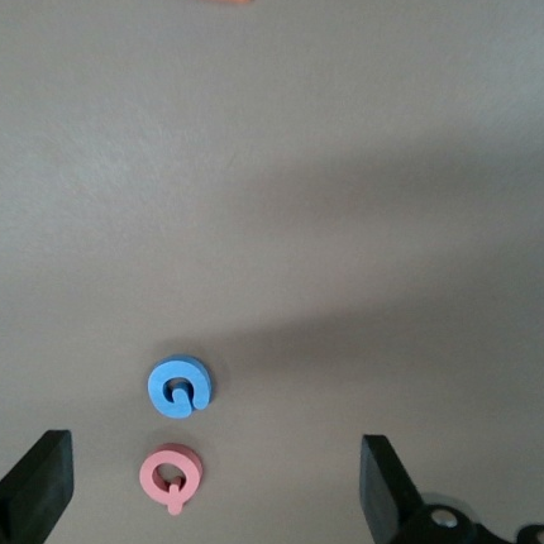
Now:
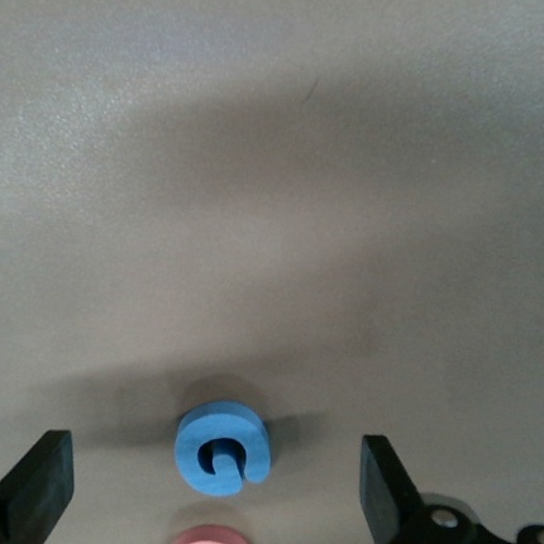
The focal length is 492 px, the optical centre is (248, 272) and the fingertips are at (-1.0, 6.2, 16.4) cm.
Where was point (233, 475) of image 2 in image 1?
[185, 403]
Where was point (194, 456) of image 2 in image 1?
[160, 388]
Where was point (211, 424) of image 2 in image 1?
[172, 368]
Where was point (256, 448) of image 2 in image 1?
[200, 385]
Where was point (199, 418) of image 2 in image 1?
[163, 363]
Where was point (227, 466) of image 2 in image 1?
[181, 397]
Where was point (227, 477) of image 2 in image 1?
[181, 405]
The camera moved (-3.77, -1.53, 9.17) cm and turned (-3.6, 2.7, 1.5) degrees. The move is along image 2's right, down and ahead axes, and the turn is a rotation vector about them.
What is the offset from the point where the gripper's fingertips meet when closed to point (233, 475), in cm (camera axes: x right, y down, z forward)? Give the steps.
Same point in image 1: (185, 403)
Lens distortion: small
With the camera's turn undone = (185, 403) rotated by (3.6, -2.7, -1.5) degrees = (165, 373)
Parallax in y = 373 - 475 = -102 px
Pixels from centre = 373 - 272 = 101 px
Depth = (focal length * move down - pixels from centre * move ahead) / parallax = (492 * (-1.53) - 101 * 9.17) / (-102) = (-752.76 - 926.17) / (-102) = -1678.93 / (-102) = 16.5 cm
Right of the camera = (x - centre x) * depth / focal length = (233 - 248) * 16.5 / 492 = -0.5 cm
Down from the camera = (y - centre y) * depth / focal length = (475 - 272) * 16.5 / 492 = 6.8 cm
Offset = (right, down, depth) - fingertips = (-0.5, 6.8, 16.5) - (-1.0, 6.2, 16.4) = (0.5, 0.6, 0.1) cm
Is that point where the fingertips would close? yes
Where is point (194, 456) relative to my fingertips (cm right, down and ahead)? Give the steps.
Same point in image 1: (160, 388)
Lens distortion: small
With the camera's turn undone = (160, 388) rotated by (3.6, -2.7, -1.5) degrees = (140, 359)
Parallax in y = 359 - 456 = -97 px
Pixels from centre = 359 - 272 = 87 px
Depth = (focal length * move down - pixels from centre * move ahead) / parallax = (492 * (-1.53) - 87 * 9.17) / (-97) = (-752.76 - 797.79) / (-97) = -1550.55 / (-97) = 16.0 cm
Right of the camera = (x - centre x) * depth / focal length = (194 - 248) * 16.0 / 492 = -1.8 cm
Down from the camera = (y - centre y) * depth / focal length = (456 - 272) * 16.0 / 492 = 6.0 cm
Offset = (right, down, depth) - fingertips = (-1.8, 6.0, 16.0) - (-1.0, 6.2, 16.4) = (-0.8, -0.2, -0.4) cm
Is that point where the fingertips would close? yes
